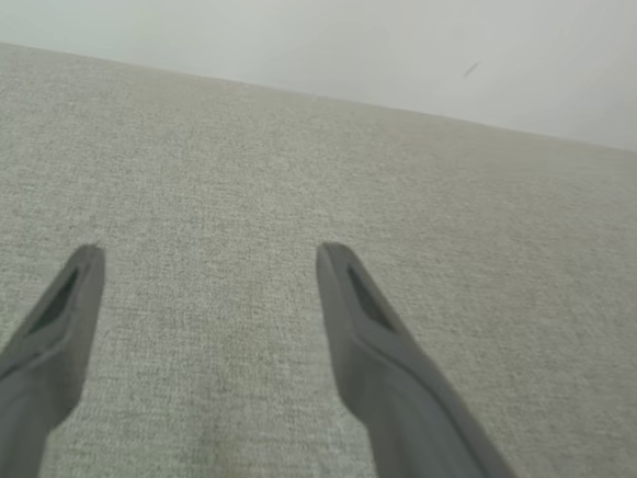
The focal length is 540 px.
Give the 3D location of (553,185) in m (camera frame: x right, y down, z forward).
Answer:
(0.133, -0.031, 0.342)

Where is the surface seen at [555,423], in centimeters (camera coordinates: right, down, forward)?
(7.3, 5.8, 18.9)

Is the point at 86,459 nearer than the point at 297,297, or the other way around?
the point at 86,459

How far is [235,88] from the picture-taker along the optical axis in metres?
0.353

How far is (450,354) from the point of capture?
0.644 feet

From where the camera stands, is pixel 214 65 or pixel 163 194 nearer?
pixel 163 194

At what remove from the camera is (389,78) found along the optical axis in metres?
0.564

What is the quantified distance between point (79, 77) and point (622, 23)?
0.537 m

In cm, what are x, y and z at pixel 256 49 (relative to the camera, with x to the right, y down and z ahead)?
(-6.0, -18.5, 51.5)

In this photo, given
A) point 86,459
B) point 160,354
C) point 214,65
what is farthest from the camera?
point 214,65

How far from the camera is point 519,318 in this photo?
0.732 ft

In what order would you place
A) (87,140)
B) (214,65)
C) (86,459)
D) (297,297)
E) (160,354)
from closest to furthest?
(86,459) → (160,354) → (297,297) → (87,140) → (214,65)

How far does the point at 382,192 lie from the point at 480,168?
9.2cm

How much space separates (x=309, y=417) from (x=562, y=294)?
5.35 inches

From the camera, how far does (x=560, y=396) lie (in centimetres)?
19.9

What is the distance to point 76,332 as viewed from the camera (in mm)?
80

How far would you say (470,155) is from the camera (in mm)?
352

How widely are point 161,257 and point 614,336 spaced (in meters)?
0.177

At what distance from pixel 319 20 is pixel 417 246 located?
348mm

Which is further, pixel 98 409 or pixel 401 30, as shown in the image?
pixel 401 30

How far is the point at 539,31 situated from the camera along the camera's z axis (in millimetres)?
569

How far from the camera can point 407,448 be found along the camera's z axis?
73 millimetres

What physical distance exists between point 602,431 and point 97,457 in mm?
158
